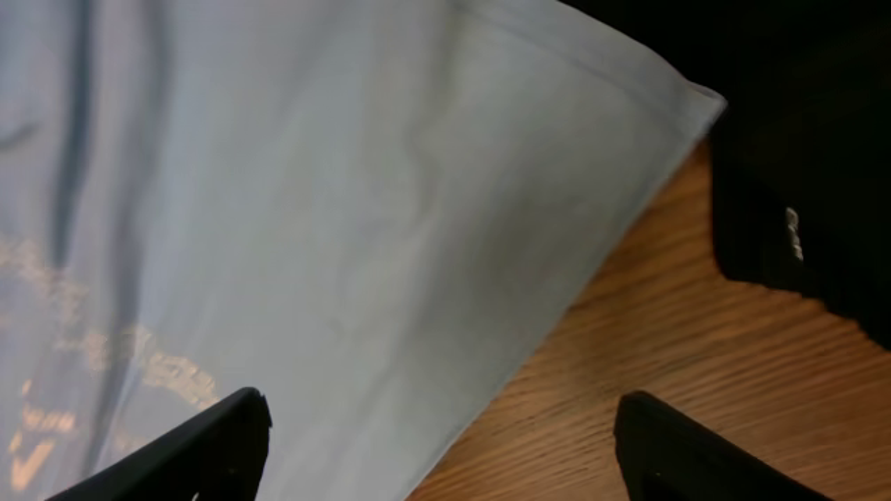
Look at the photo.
Would the gripper's fingertips need to travel 190 mm or less in a straight line to reach the grey-beige garment at (329,185)? Return JSON.
Answer: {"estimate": true}
How should the gripper move sideways to line up with the black garment at (790,54): to the left or to the right? Return JSON.
Answer: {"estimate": "right"}
The direction from the black garment at (790,54) to the grey-beige garment at (329,185) in the image: down or up? Return JSON.
Answer: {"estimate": "down"}
The grey-beige garment at (329,185) stays put while the black garment at (790,54) is moved to it. Is that move closer to the camera or farther from the camera? Return JSON.
Answer: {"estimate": "farther"}
